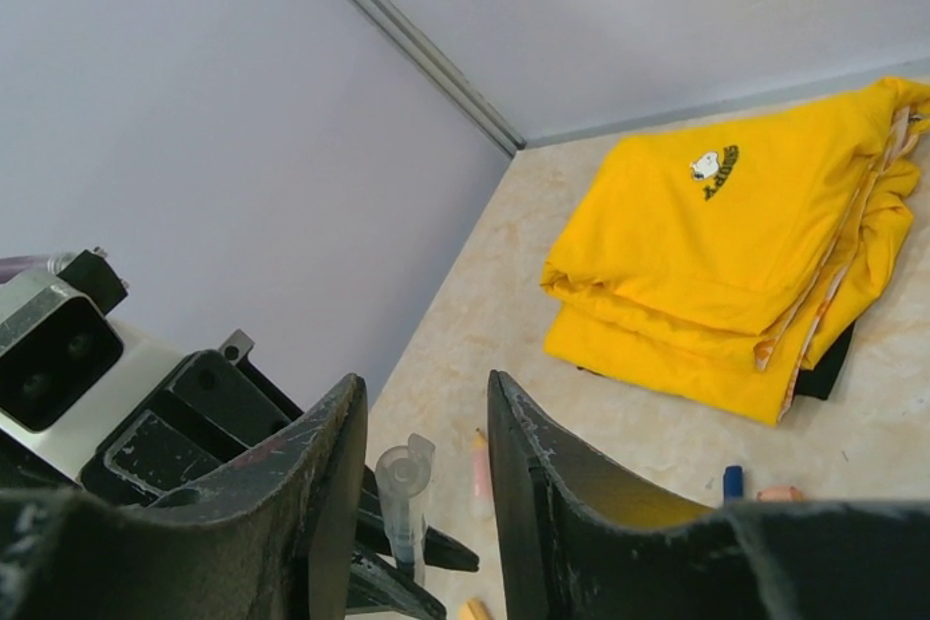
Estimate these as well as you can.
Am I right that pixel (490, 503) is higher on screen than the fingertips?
no
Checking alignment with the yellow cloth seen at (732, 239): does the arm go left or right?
right
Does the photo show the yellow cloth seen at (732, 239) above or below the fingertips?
above
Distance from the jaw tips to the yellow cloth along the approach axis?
27 cm
